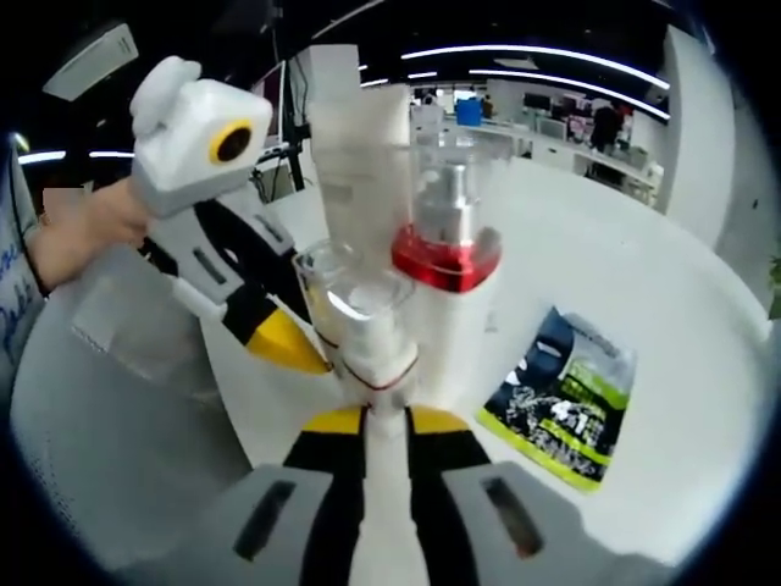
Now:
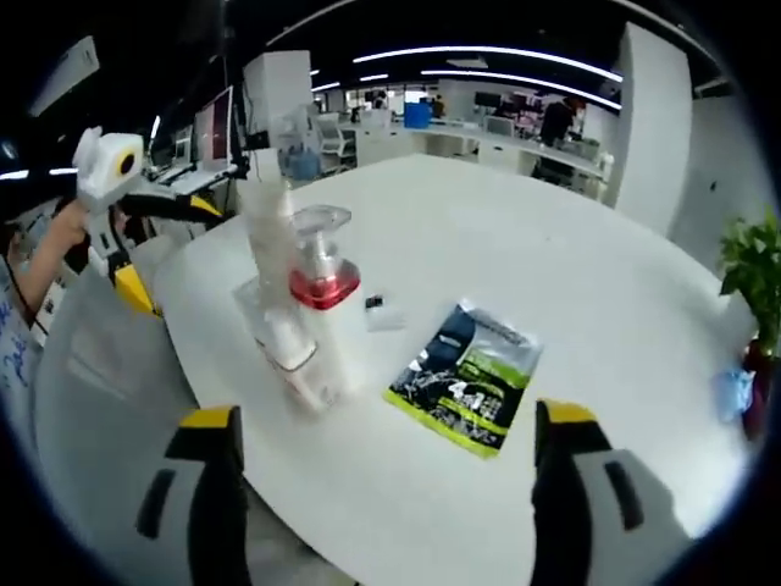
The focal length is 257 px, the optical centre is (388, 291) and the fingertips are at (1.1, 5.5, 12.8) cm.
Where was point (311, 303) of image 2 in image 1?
[437, 280]
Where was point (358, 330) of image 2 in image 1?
[477, 328]
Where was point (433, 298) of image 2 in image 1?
[525, 298]
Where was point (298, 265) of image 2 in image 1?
[413, 219]
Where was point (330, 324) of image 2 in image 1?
[456, 315]
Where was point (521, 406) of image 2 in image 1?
[623, 431]
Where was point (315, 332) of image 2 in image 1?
[421, 330]
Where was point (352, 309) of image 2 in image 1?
[483, 297]
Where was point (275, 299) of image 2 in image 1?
[362, 275]
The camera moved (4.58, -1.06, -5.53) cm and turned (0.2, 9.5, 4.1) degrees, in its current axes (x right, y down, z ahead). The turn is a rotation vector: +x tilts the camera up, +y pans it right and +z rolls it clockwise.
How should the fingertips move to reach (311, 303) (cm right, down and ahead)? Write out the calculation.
Match in image 1: (437, 280)
Lens distortion: small
Without the rotation = (437, 280) rotated by (-0.2, -9.5, -4.1) degrees = (393, 279)
Shift in x = 393 - 311 = 82 px
Pixels from centre = 393 - 388 = 5 px
Depth = (focal length * move right - pixels from centre * move ahead) / shift = (257 * 4.58 - 5 * (-5.53)) / 82 = (1177.06 - (-27.65)) / 82 = 1204.71 / 82 = 14.7 cm
Right of the camera = (x - centre x) * depth / focal length = (311 - 388) * 14.7 / 257 = -4.4 cm
Down from the camera = (y - centre y) * depth / focal length = (303 - 291) * 14.7 / 257 = 0.7 cm
Offset = (right, down, depth) - fingertips = (-4.4, 0.7, 14.7) - (1.1, 5.5, 12.8) = (-5.5, -4.8, 1.9) cm
If I closed now, would that point be between the fingertips? no
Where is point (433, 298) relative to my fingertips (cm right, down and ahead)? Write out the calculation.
Match in image 1: (525, 298)
Lens distortion: too large to triangulate
Depth ~ 32.3 cm
Right of the camera ~ 5.8 cm
Down from the camera ~ 0.8 cm
Offset = (right, down, depth) - fingertips = (5.8, 0.8, 32.3) - (1.1, 5.5, 12.8) = (4.7, -4.7, 19.5) cm
If I closed now, would that point be between the fingertips? no
